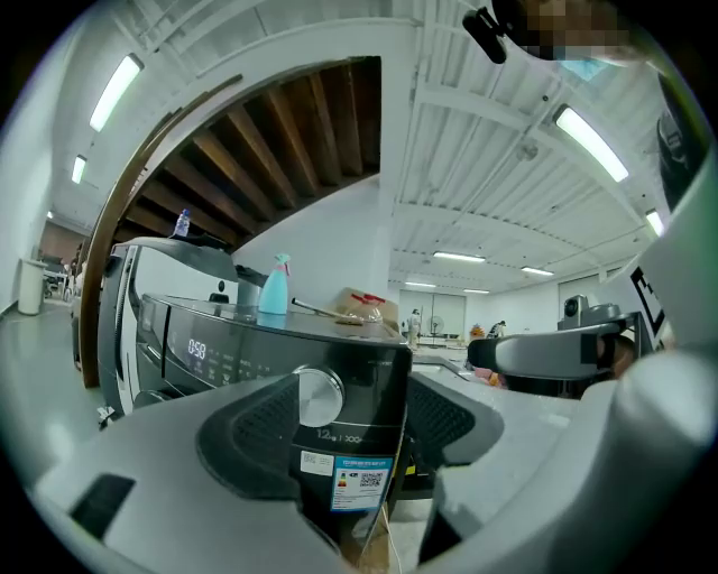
the point at (472, 222) depth estimate = 237 cm
estimated depth of the silver dial at pixel (320, 396) = 15 cm
measured depth of the point at (210, 216) = 127 cm
measured depth of the point at (429, 301) = 547 cm
